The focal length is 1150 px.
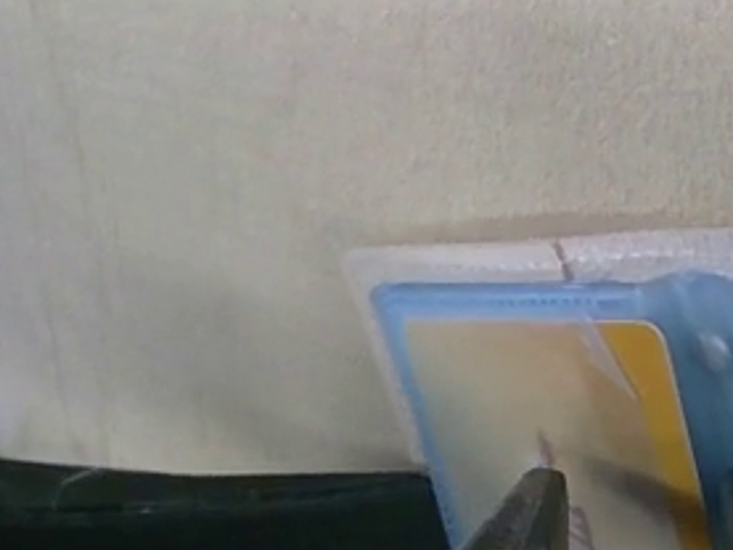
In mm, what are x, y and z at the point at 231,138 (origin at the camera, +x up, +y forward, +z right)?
(25, 227, -23)

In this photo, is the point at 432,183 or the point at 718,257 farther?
the point at 432,183

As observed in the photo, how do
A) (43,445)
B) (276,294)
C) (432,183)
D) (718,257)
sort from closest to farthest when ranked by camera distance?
(718,257) < (432,183) < (276,294) < (43,445)

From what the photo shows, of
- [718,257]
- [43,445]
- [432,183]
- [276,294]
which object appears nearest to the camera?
[718,257]

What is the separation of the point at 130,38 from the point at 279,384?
7.3cm

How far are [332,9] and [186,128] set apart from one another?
62 mm

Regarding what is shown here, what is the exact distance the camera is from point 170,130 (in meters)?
0.246

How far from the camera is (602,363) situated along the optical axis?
154 millimetres

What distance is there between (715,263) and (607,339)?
2.2cm

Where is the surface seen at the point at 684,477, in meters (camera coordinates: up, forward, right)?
(-0.027, 0.147, 0.042)

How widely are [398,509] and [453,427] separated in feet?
0.058

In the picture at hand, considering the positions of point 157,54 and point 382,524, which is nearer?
point 382,524

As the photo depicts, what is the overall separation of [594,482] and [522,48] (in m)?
0.061

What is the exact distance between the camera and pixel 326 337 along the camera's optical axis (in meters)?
0.224

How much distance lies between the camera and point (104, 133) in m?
0.272

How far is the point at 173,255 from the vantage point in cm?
26.6

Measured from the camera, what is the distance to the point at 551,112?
153 millimetres

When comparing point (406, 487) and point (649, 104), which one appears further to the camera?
point (406, 487)

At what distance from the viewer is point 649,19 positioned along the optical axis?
0.134 metres

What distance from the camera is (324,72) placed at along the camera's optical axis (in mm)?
194

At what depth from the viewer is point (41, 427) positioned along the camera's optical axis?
1.298 ft

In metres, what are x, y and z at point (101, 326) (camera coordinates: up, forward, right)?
(-0.014, 0.319, -0.065)

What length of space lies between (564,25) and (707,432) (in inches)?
2.16
